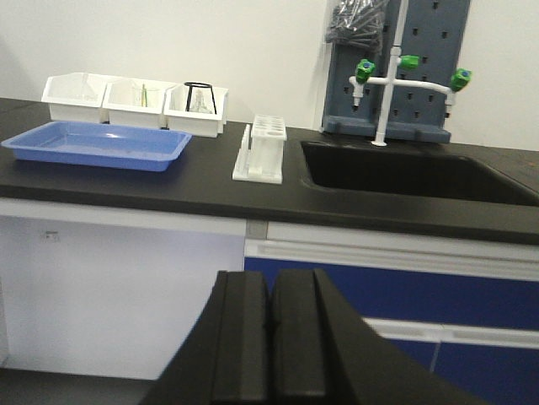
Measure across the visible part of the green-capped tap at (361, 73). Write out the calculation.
Physical span ≈ 5.2 cm
Endpoints: (357, 80), (369, 61)
Apparent span = sqrt((369 - 357)^2 + (80 - 61)^2) = 22 px
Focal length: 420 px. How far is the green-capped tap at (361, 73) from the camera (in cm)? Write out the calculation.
Depth = focal length * physical span / apparent span = 420 * 5.2 / 22 = 99.3 cm
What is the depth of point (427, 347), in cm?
82.6
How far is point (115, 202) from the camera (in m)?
0.711
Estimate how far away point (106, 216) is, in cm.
72.5
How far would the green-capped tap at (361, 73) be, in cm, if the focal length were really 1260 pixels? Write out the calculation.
Depth = focal length * physical span / apparent span = 1260 * 5.2 / 22 = 297.8 cm
